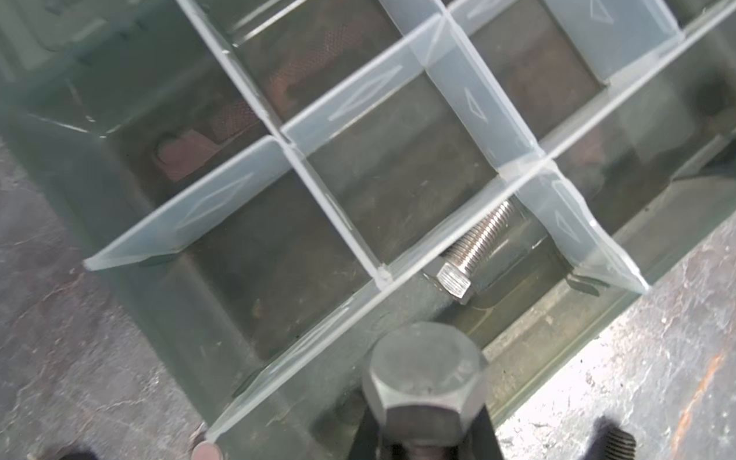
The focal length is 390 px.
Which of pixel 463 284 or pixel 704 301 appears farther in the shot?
pixel 704 301

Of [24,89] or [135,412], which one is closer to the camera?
[24,89]

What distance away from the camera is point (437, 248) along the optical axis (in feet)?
0.45

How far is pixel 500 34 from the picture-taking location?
0.19 metres

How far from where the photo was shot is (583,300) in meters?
0.17

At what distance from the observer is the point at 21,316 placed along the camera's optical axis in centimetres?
20.2

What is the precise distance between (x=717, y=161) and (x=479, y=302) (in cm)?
13.3

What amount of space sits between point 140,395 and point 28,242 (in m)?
0.08

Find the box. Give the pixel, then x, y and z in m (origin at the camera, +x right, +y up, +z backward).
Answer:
[535,329], at (0.082, -0.045, -0.182)

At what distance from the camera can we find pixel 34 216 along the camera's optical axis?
0.659 feet

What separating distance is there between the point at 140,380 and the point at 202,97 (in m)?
0.12

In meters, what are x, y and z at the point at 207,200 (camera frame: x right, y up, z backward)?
(-0.058, 0.011, -0.155)

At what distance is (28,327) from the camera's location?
20.2 cm

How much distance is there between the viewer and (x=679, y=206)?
16.8cm

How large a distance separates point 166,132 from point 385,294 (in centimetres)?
13.1

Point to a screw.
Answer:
[424, 388]

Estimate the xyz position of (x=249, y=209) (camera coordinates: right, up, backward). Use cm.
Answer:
(-5.4, 1.0, -19.4)

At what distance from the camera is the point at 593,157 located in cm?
18.8
